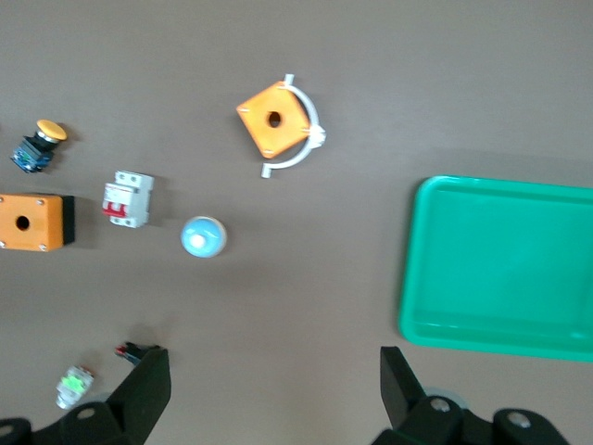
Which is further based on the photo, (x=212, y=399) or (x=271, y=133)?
(x=212, y=399)

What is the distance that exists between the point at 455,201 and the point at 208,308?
0.423 metres

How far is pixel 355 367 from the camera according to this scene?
0.588 m

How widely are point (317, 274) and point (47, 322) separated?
1.500 feet

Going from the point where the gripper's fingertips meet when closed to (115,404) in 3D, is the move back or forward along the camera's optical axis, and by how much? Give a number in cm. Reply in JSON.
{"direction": "back", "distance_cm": 5.1}

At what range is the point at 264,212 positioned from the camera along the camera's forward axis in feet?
1.821

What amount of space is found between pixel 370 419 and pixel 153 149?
56.3 cm

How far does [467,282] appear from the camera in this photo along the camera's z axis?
0.559 meters

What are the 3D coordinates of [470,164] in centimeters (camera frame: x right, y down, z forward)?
(25.7, -8.9, 53.4)

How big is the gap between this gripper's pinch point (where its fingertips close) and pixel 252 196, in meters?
0.406

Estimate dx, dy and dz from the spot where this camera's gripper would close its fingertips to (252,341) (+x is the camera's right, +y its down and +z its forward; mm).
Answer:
(-65, 133, 423)

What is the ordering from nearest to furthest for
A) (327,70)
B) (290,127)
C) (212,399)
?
(290,127) < (327,70) < (212,399)

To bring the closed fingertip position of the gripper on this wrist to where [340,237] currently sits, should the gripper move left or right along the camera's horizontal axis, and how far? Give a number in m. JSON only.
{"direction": "right", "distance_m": 0.076}

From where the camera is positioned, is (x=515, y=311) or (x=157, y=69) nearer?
(x=157, y=69)

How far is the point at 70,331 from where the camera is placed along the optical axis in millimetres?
594

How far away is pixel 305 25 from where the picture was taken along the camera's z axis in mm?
512

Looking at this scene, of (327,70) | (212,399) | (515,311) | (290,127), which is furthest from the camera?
(212,399)

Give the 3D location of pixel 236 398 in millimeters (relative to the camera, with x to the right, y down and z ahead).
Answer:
(-105, 294, 603)

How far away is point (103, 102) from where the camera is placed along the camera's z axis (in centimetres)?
53.8

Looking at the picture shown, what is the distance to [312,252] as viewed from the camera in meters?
0.562

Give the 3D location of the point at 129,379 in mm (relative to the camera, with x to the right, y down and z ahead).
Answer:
(-58, 54, 123)

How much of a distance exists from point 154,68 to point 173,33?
57 millimetres

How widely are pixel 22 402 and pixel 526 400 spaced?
85.5 centimetres

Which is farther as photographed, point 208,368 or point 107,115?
point 208,368

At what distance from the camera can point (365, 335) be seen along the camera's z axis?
1.900ft

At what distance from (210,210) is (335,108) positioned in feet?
0.805

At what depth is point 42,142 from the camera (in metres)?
0.522
